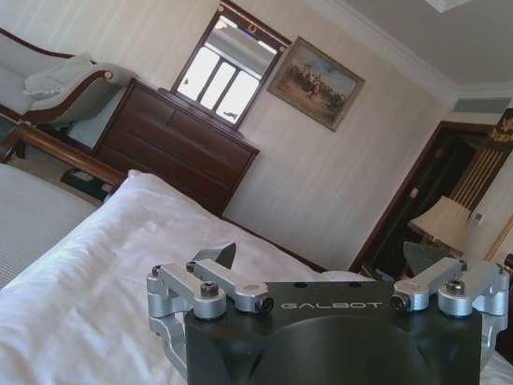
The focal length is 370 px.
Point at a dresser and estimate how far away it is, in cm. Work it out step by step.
Location: (173, 147)
Endpoints: (112, 117), (240, 181)
Span in the image = √((240 - 112)² + (181 - 117)²) = 143 px
True span ≈ 110.7 cm
Depth = focal length × true span / span in the image = 370 × 110.7 / 143 = 286.4 cm
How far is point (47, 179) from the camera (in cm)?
260.2
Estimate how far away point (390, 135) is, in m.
3.809
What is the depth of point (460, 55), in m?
3.193
